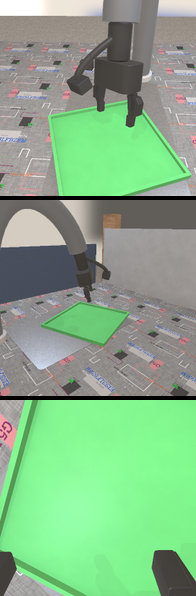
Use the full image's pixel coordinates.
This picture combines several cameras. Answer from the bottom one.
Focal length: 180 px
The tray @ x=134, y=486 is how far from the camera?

18.8 cm

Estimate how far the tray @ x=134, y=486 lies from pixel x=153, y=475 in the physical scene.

2.3 cm

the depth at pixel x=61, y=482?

20.2 cm

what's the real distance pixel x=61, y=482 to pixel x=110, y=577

13.3 cm

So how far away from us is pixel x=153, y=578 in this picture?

21.2 cm

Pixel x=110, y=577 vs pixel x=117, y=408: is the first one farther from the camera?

Yes

